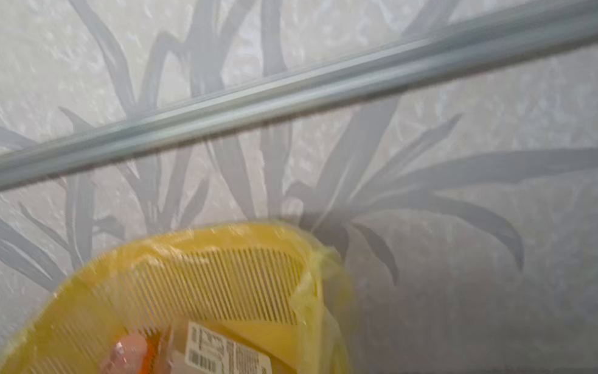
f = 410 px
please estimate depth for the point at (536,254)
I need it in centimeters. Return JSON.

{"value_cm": 50.7}

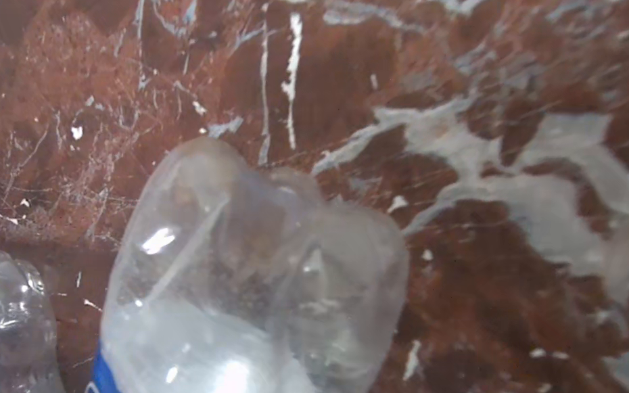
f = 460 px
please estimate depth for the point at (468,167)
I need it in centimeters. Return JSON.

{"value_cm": 11.7}

